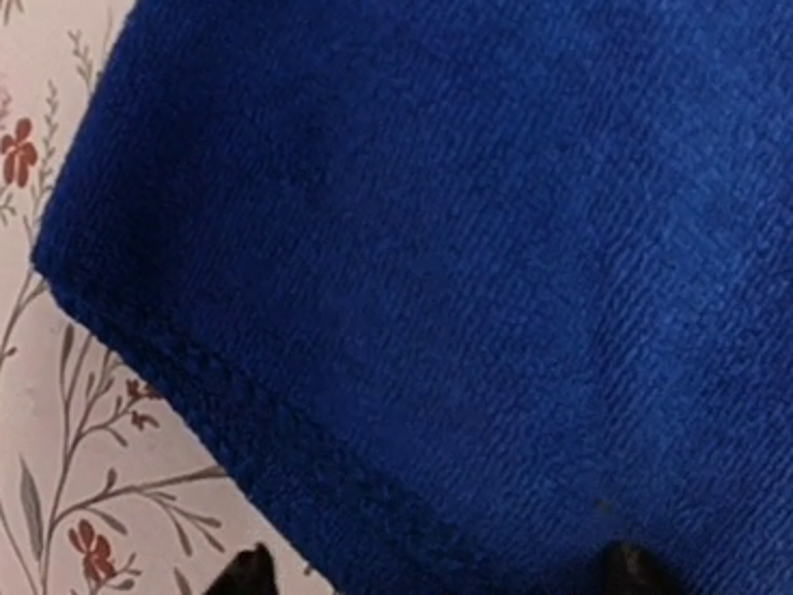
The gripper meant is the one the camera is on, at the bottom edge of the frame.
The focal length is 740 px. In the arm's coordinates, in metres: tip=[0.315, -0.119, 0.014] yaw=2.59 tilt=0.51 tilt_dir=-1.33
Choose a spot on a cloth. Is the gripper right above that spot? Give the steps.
Cloth: pixel (608, 136)
Going straight down, the gripper lands at: (459, 565)
Offset right in the image ≈ 0.018 m
Offset up in the image ≈ 0.062 m
Image right, in the arm's axes = (cos(yaw), sin(yaw)) = (cos(2.59), sin(2.59)) = (-0.852, 0.524)
Image up, in the arm's axes = (-sin(yaw), cos(yaw)) = (-0.524, -0.852)
Move = offset right × image right + offset up × image up = 0.018 × (-0.852, 0.524) + 0.062 × (-0.524, -0.852) = (-0.048, -0.043) m
Target = tip + move = (0.315, -0.119) + (-0.048, -0.043) = (0.267, -0.162) m
Length of the move = √((-0.048)² + (-0.043)²) = 0.064 m
Lined up (within 0.02 m)? 0.064 ≥ 0.02, so no
